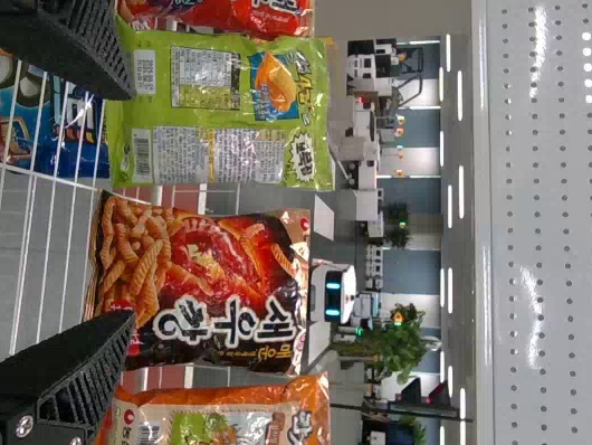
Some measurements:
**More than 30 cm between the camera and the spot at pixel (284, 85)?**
Yes.

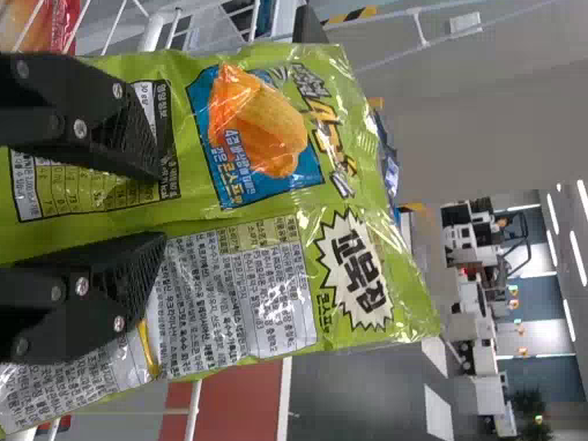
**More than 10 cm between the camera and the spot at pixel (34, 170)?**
Yes.

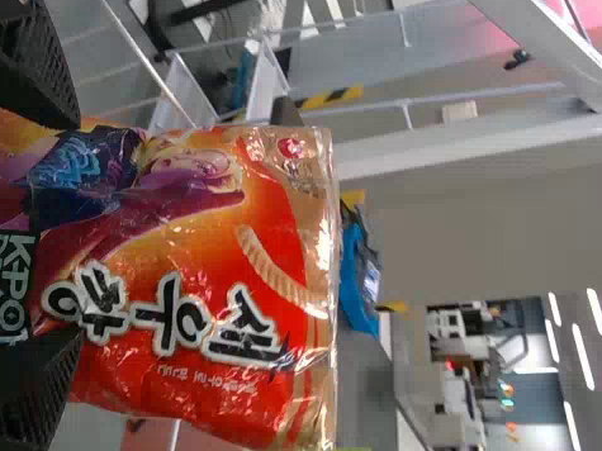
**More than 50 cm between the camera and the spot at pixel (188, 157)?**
No.

